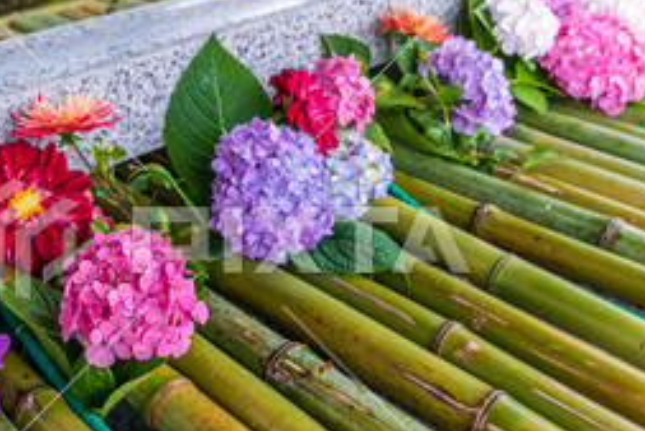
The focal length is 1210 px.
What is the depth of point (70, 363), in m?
0.910
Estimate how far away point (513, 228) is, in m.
1.115
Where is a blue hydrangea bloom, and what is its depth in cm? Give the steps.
Pixel: (271, 192)
Endpoints: (253, 121), (284, 261)
Span in pixels = √((284 − 253)² + (261 − 121)²) = 143 px
True span ≈ 12.0 cm
Depth = focal length × true span ÷ span in pixels = 1210 × 12.0 ÷ 143 = 101.5 cm
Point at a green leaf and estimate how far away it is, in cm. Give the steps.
Pixel: (210, 113)
Endpoints: (184, 182), (230, 54)
Span in pixels = √((230 − 184)² + (182 − 54)²) = 136 px
True span ≈ 12.4 cm
Depth = focal length × true span ÷ span in pixels = 1210 × 12.4 ÷ 136 = 110.3 cm
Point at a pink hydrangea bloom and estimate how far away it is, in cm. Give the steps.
Pixel: (131, 299)
Endpoints: (65, 284), (207, 314)
Span in pixels = √((207 − 65)² + (314 − 284)²) = 145 px
True span ≈ 10.7 cm
Depth = focal length × true span ÷ span in pixels = 1210 × 10.7 ÷ 145 = 89.3 cm
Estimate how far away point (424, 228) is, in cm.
110.5
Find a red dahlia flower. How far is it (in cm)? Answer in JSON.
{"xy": [24, 205], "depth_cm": 99.1}
